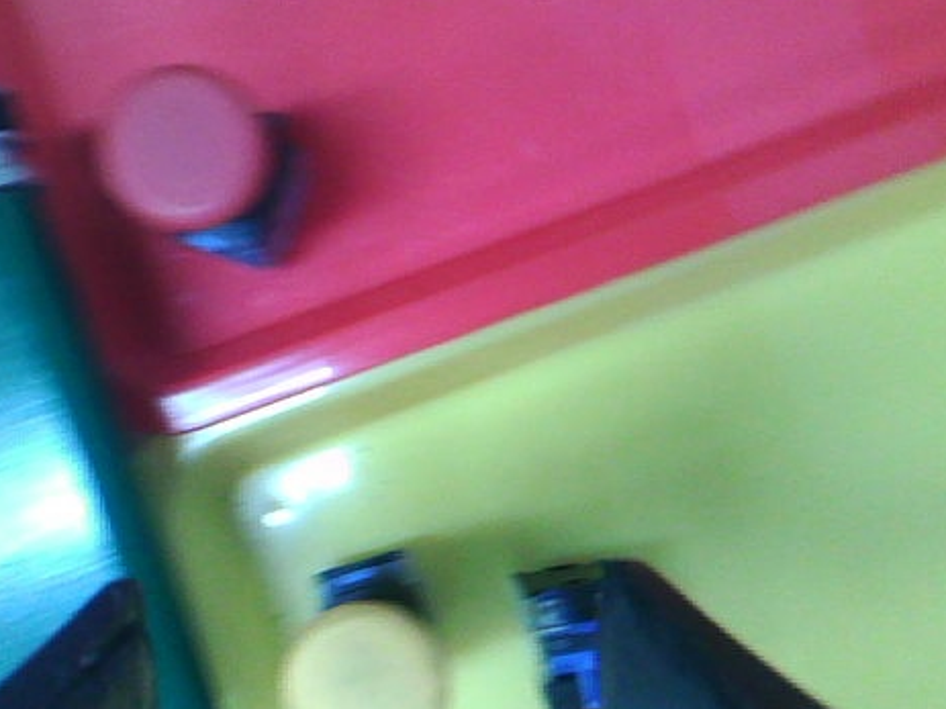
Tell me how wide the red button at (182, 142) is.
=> 37 millimeters
